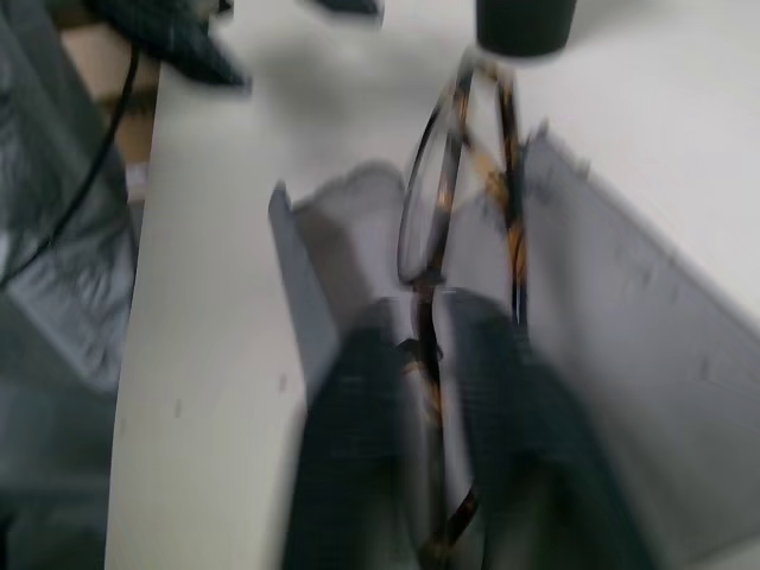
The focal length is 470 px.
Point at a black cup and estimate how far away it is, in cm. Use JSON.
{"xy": [518, 29], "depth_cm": 27.7}
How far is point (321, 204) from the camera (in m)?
0.21
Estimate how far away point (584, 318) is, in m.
0.15
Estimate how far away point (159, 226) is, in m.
0.23
